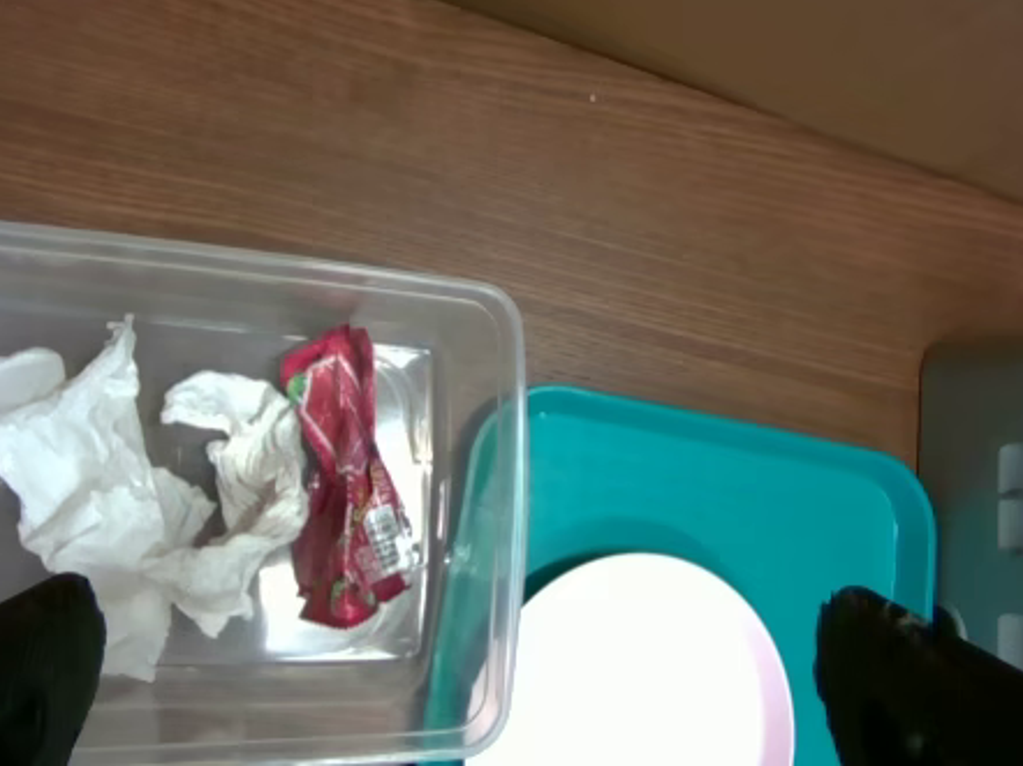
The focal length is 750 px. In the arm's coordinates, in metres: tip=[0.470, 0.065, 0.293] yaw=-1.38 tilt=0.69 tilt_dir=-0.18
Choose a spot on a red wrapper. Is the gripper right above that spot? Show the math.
Red wrapper: at (355, 544)
Where the gripper would land: (300, 521)
Offset right in the image ≈ 0.025 m
Offset up in the image ≈ -0.011 m
Image right, in the arm's axes = (cos(yaw), sin(yaw)) = (cos(-1.38), sin(-1.38)) = (0.190, -0.982)
Image up, in the arm's axes = (-sin(yaw), cos(yaw)) = (0.982, 0.190)
Move = offset right × image right + offset up × image up = 0.025 × (0.190, -0.982) + (-0.011) × (0.982, 0.190) = (-0.006, -0.027) m
New position = tip + move = (0.470, 0.065) + (-0.006, -0.027) = (0.464, 0.038) m
Distance to move = √((-0.006)² + (-0.027)²) = 0.028 m
Lined up (within 0.02 m)? 0.028 ≥ 0.02, so no
